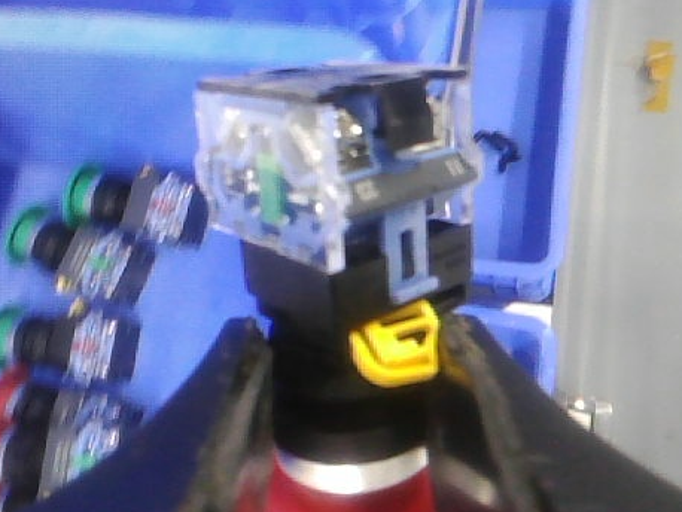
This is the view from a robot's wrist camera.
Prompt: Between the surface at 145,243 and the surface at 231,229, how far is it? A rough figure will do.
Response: I get 327 millimeters.

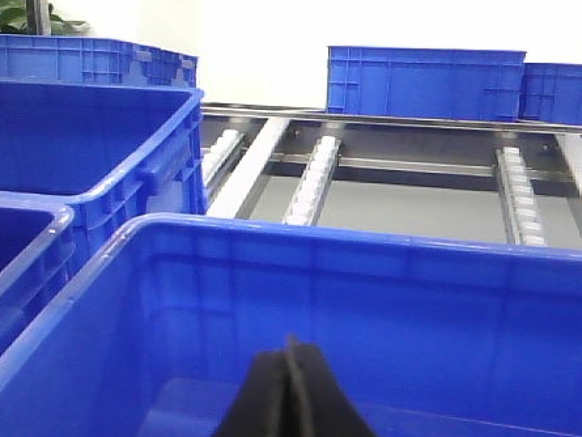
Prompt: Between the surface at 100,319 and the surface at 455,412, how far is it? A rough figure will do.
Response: I get 288 millimeters.

